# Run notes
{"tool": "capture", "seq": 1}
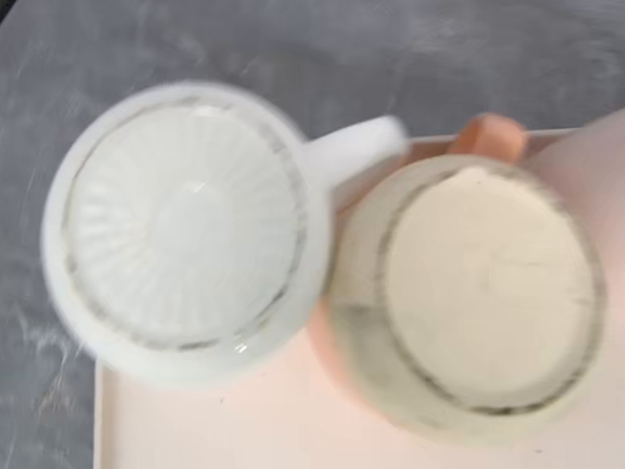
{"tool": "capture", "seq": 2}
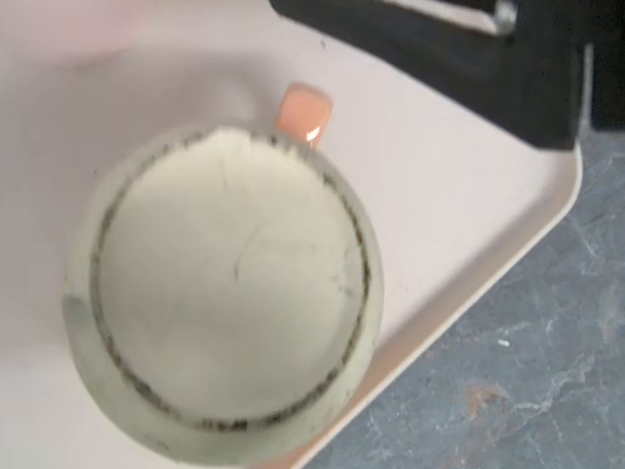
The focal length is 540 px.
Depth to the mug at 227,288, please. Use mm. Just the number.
128
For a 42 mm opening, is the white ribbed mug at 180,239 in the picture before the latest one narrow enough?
no
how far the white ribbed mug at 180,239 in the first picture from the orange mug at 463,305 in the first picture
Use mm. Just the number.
87
